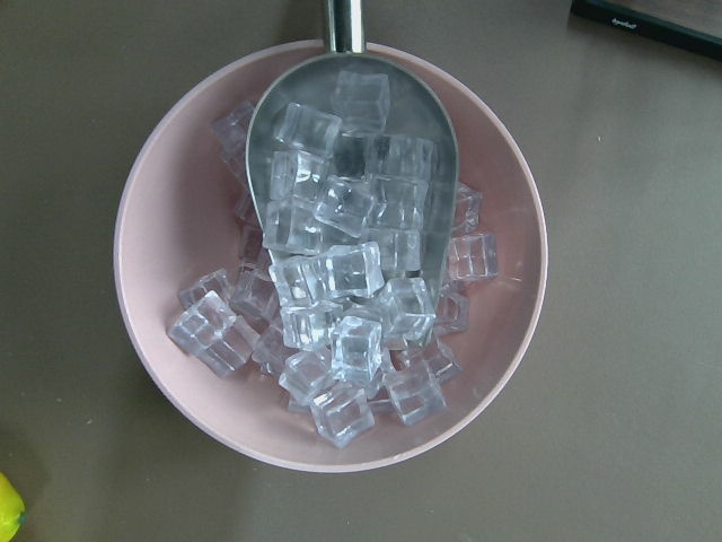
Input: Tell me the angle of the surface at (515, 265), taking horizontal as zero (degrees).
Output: roughly 80°
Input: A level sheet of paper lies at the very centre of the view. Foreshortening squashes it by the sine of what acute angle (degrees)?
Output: roughly 88°
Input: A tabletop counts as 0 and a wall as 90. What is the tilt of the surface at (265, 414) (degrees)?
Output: roughly 75°
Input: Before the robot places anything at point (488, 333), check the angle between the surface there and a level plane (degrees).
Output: roughly 79°
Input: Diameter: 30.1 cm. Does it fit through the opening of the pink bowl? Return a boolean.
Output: false
